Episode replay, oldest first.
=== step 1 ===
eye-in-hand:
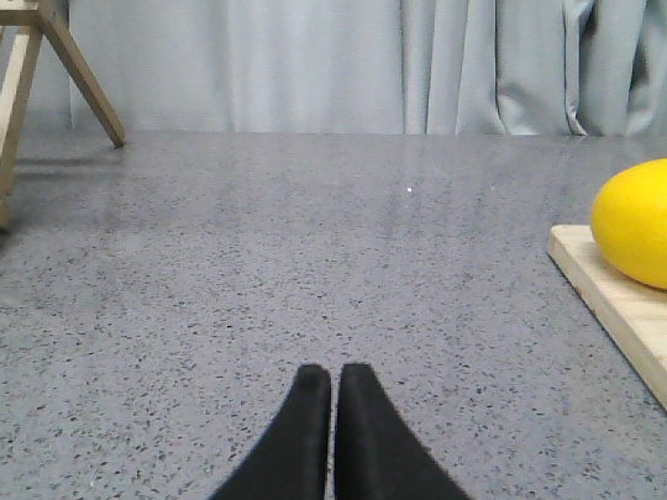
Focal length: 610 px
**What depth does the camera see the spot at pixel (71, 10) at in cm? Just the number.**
62.8

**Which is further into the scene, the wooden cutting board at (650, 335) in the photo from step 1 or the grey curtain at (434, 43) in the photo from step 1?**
grey curtain

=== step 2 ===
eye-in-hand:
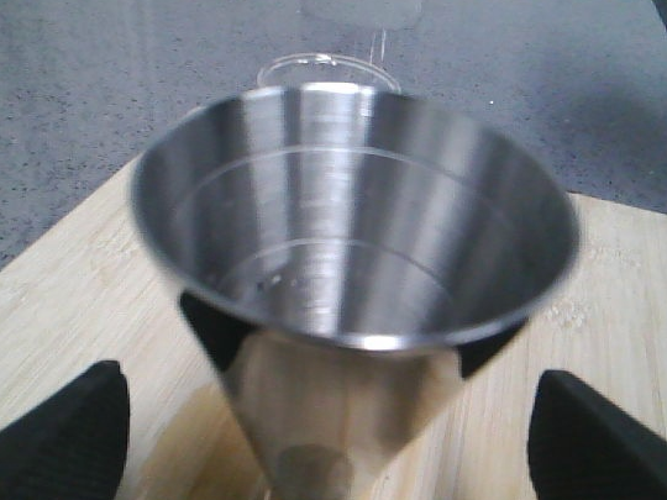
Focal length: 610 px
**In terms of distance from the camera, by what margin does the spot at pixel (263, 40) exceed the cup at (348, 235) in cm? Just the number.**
34.1

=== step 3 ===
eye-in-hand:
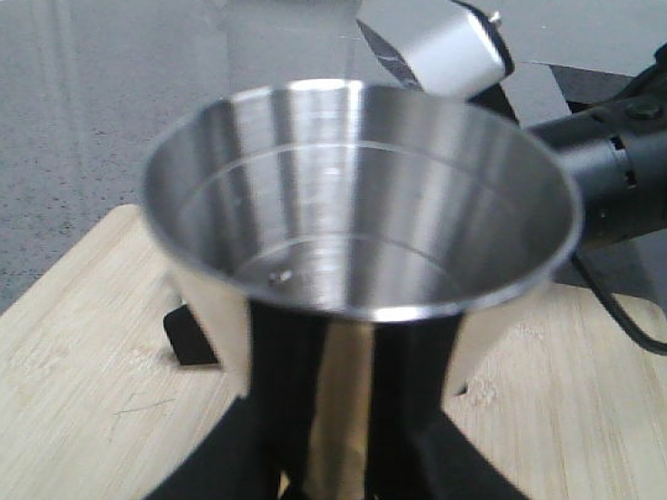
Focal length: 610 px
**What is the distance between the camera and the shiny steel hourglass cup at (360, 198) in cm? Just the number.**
9.0

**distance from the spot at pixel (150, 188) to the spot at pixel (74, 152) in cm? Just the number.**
37.8

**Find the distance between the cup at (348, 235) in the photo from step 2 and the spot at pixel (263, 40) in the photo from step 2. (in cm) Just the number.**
37.6

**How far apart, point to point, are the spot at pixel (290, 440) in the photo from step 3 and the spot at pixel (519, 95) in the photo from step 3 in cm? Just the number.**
57.8

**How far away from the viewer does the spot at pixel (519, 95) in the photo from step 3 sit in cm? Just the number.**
59.3

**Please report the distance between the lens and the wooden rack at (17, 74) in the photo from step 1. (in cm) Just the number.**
41.2

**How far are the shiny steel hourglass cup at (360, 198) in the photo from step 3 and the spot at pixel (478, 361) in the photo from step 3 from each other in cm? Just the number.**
3.3

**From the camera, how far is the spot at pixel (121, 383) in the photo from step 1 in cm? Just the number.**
26.8

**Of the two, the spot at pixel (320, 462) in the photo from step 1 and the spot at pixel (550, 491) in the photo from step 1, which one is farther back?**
spot at pixel (550, 491) in the photo from step 1

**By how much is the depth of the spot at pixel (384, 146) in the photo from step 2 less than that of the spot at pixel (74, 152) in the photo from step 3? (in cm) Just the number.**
32.0

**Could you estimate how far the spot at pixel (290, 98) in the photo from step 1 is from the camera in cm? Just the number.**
68.5

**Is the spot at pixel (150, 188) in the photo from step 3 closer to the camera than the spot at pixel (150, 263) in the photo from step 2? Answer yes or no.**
yes

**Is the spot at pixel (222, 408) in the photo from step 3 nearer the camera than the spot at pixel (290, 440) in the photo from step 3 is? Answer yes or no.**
no

